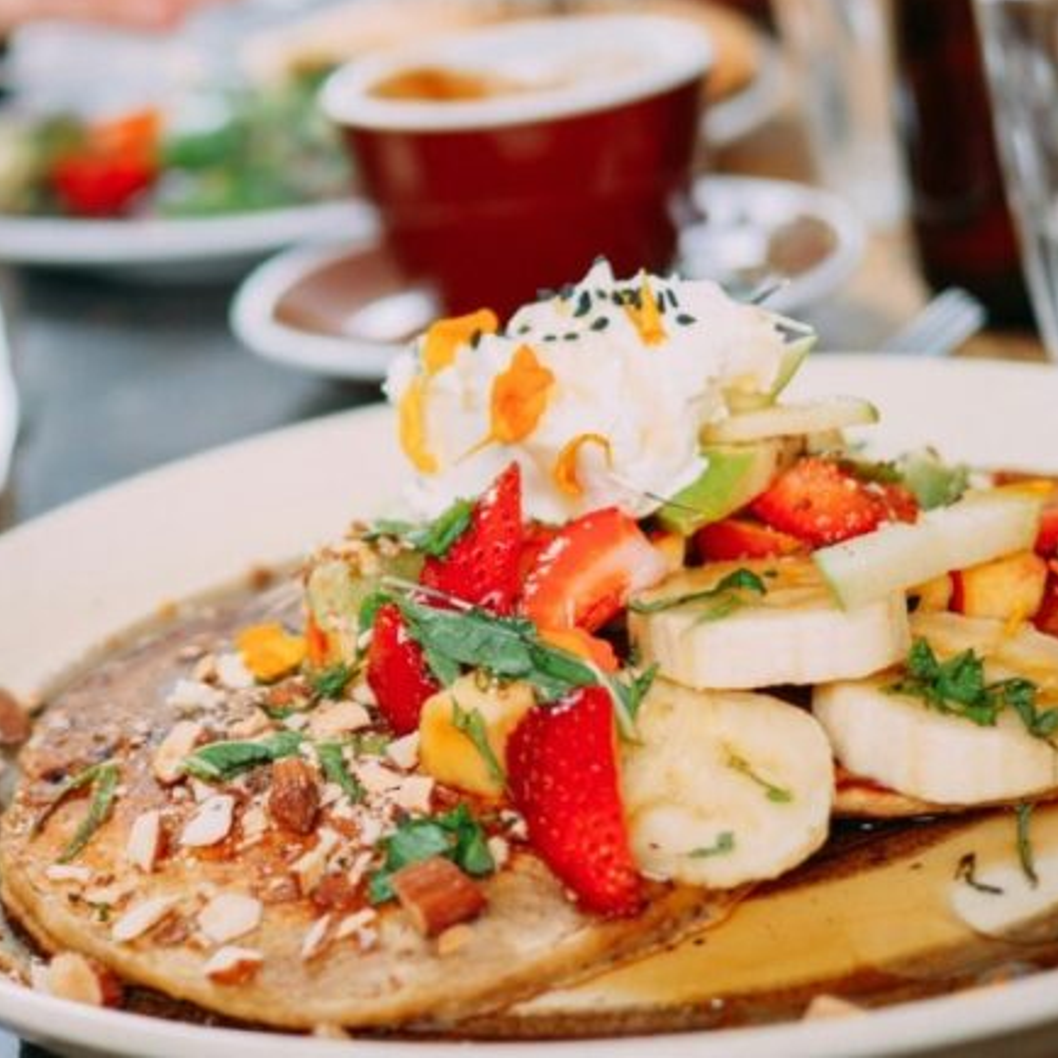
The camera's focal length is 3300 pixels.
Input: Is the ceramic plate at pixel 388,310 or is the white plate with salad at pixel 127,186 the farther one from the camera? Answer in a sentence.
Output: The white plate with salad is deeper.
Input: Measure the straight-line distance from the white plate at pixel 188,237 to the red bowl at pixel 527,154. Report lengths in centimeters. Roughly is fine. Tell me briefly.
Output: Around 16 centimetres, point to point.
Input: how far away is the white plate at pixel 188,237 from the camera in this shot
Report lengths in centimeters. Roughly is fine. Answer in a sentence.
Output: I'd say 90 centimetres.
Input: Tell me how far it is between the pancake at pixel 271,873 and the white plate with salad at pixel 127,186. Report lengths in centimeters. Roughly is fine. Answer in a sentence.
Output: That's roughly 44 centimetres.
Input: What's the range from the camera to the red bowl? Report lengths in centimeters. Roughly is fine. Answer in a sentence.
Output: The depth is 77 centimetres.
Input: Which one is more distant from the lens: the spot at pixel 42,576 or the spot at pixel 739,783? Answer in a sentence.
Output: It's the spot at pixel 42,576.
